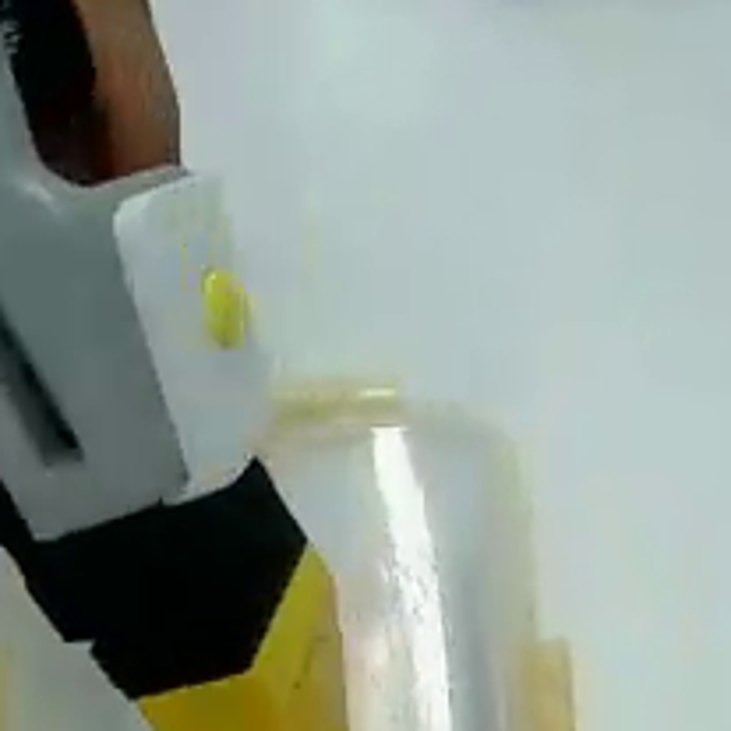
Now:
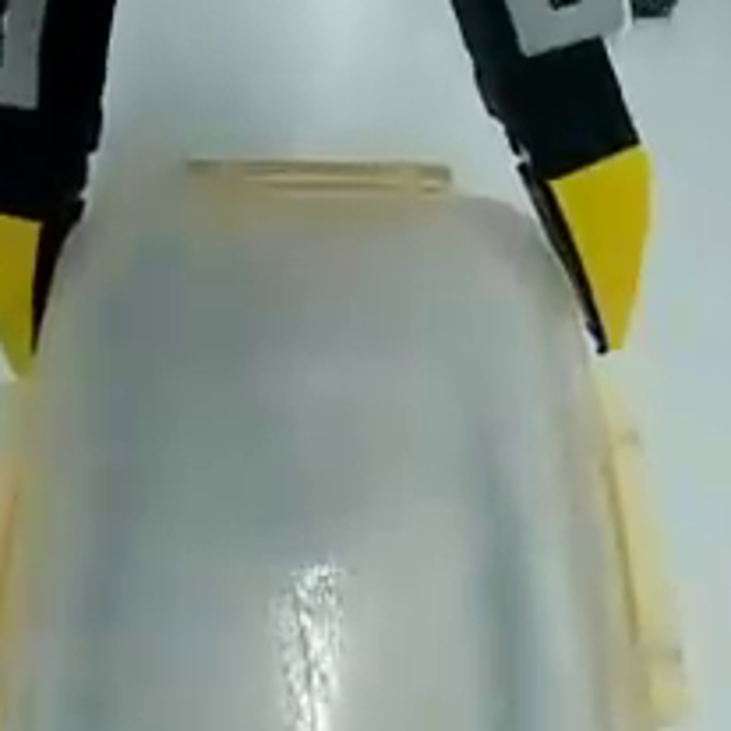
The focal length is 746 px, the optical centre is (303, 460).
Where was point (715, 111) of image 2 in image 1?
[635, 56]
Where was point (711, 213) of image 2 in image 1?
[617, 143]
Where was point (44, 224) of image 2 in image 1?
moved
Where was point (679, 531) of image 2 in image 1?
[561, 400]
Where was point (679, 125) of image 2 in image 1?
[596, 73]
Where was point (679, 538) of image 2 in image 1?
[561, 405]
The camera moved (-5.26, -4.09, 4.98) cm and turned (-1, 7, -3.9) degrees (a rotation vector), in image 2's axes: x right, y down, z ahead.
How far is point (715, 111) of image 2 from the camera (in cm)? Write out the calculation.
Match in image 1: (635, 56)
Lens distortion: too large to triangulate
Depth by eye: about 30.8 cm
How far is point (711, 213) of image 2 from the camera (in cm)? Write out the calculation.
Match in image 1: (617, 143)
Lens distortion: too large to triangulate
Depth by eye: about 26.8 cm
